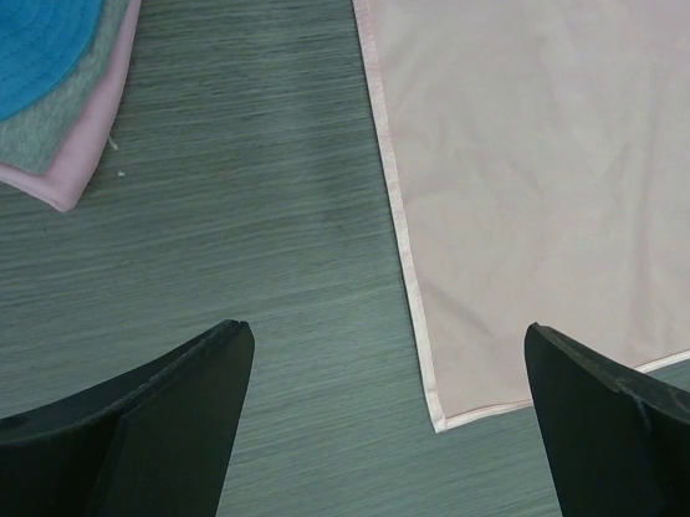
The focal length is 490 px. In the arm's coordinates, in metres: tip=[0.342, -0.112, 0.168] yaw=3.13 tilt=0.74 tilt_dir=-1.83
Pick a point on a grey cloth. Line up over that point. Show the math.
Grey cloth: pixel (34, 133)
Spot straight below the gripper: (335, 262)
Error right in the image ≈ -0.139 m
Error up in the image ≈ 0.069 m
Image right, in the arm's axes = (cos(yaw), sin(yaw)) = (cos(3.13), sin(3.13)) = (-1.000, 0.012)
Image up, in the arm's axes = (-sin(yaw), cos(yaw)) = (-0.012, -1.000)
Move = error right * image right + error up * image up = -0.139 * (-1.000, 0.012) + 0.069 * (-0.012, -1.000) = (0.138, -0.071) m
New position = tip + move = (0.342, -0.112) + (0.138, -0.071) = (0.480, -0.183) m
Distance to move = sqrt(0.138^2 + (-0.071)^2) = 0.155 m
Lined up before moving (within 0.02 m)? 0.155 >= 0.02, so no
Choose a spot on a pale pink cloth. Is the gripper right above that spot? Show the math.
Pale pink cloth: pixel (59, 188)
Spot straight below the gripper: (335, 262)
Error right in the image ≈ -0.136 m
Error up in the image ≈ 0.045 m
Image right, in the arm's axes = (cos(yaw), sin(yaw)) = (cos(3.13), sin(3.13)) = (-1.000, 0.012)
Image up, in the arm's axes = (-sin(yaw), cos(yaw)) = (-0.012, -1.000)
Move = error right * image right + error up * image up = -0.136 * (-1.000, 0.012) + 0.045 * (-0.012, -1.000) = (0.135, -0.047) m
New position = tip + move = (0.342, -0.112) + (0.135, -0.047) = (0.477, -0.159) m
Distance to move = sqrt(0.135^2 + (-0.047)^2) = 0.143 m
Lined up (within 0.02 m)? 0.143 >= 0.02, so no
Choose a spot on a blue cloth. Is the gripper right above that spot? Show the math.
Blue cloth: pixel (51, 9)
Spot straight below the gripper: (335, 262)
Error right in the image ≈ -0.125 m
Error up in the image ≈ 0.122 m
Image right, in the arm's axes = (cos(yaw), sin(yaw)) = (cos(3.13), sin(3.13)) = (-1.000, 0.012)
Image up, in the arm's axes = (-sin(yaw), cos(yaw)) = (-0.012, -1.000)
Move = error right * image right + error up * image up = -0.125 * (-1.000, 0.012) + 0.122 * (-0.012, -1.000) = (0.124, -0.123) m
New position = tip + move = (0.342, -0.112) + (0.124, -0.123) = (0.466, -0.235) m
Distance to move = sqrt(0.124^2 + (-0.123)^2) = 0.175 m
Lined up (within 0.02 m)? 0.175 >= 0.02, so no
